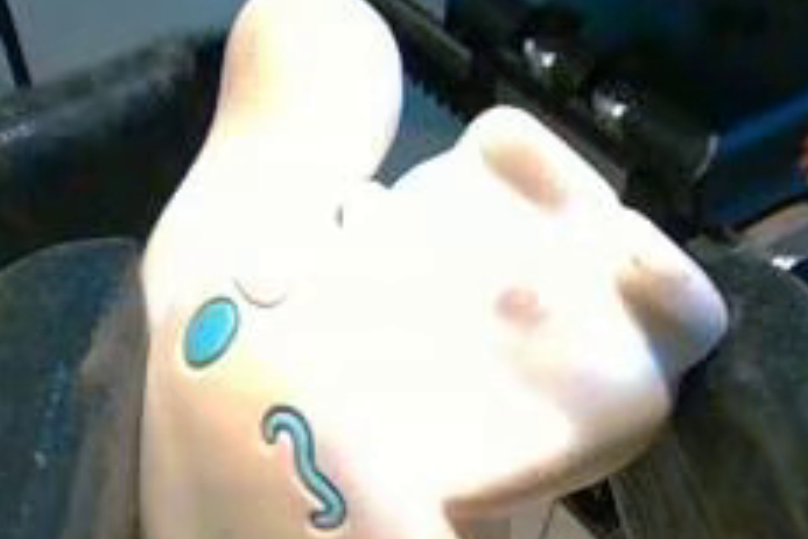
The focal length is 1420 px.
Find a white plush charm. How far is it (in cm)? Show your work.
Pixel: (435, 351)
Edges: (147, 381), (660, 428)
Apparent span = sqrt((660 - 147)^2 + (428 - 381)^2) = 515 px
Physical span ≈ 3.1 cm
Depth = focal length * physical span / apparent span = 1420 * 3.1 / 515 = 8.5 cm
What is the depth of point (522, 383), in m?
0.085
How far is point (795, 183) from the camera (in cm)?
13.7
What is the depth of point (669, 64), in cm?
14.0
